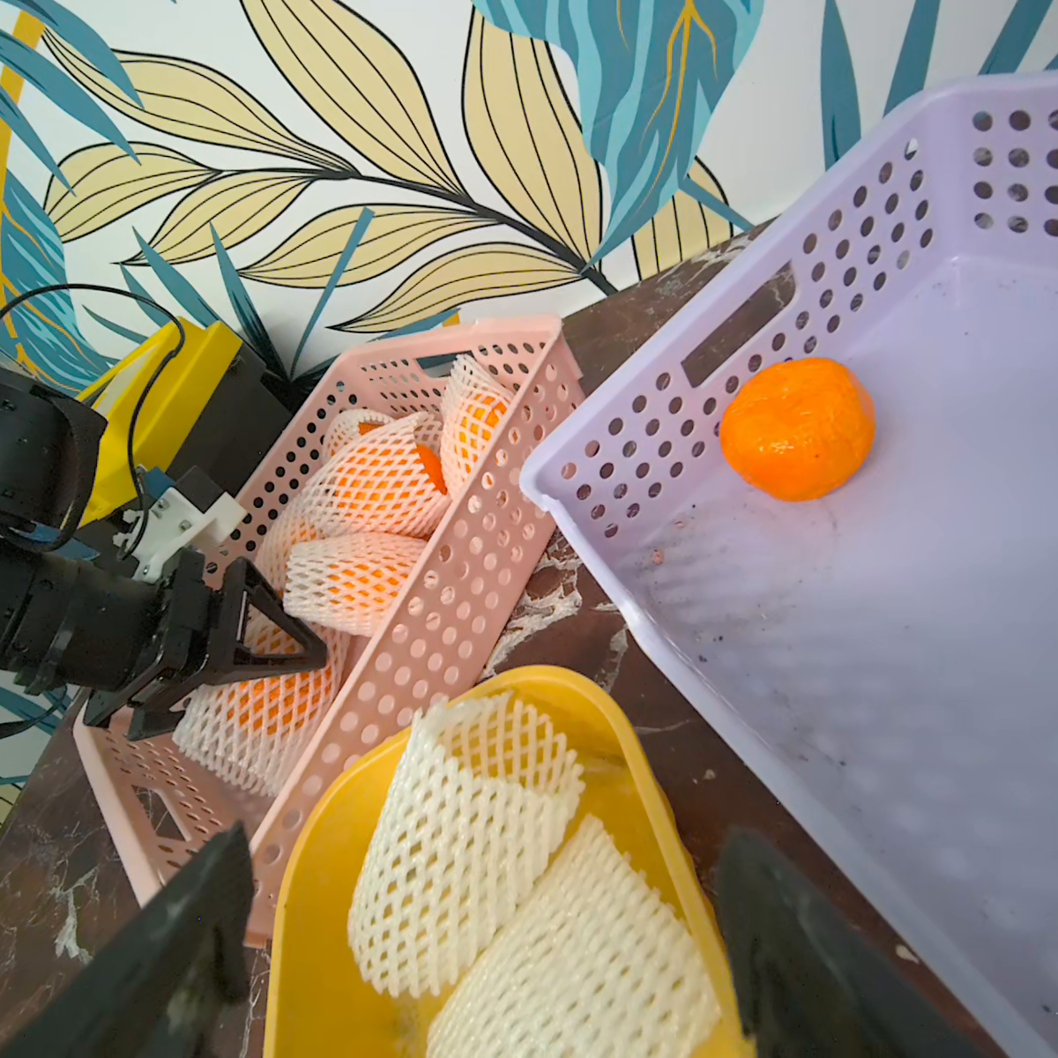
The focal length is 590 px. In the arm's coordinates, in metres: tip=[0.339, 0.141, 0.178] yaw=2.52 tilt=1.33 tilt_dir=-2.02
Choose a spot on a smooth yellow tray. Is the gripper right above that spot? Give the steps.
Smooth yellow tray: pixel (317, 916)
Spot straight below the gripper: (763, 1032)
Gap right in the picture ≈ -0.160 m
Gap up in the picture ≈ 0.042 m
Picture right, in the arm's axes = (cos(yaw), sin(yaw)) = (cos(2.52), sin(2.52)) = (-0.813, 0.582)
Picture up, in the arm's axes = (-sin(yaw), cos(yaw)) = (-0.582, -0.813)
Move = gap right × picture right + gap up × picture up = -0.160 × (-0.813, 0.582) + 0.042 × (-0.582, -0.813) = (0.106, -0.127) m
Target = tip + move = (0.339, 0.141) + (0.106, -0.127) = (0.445, 0.014) m
Distance to move = √(0.106² + (-0.127)²) = 0.165 m
Lined up (within 0.02 m)? 0.165 ≥ 0.02, so no
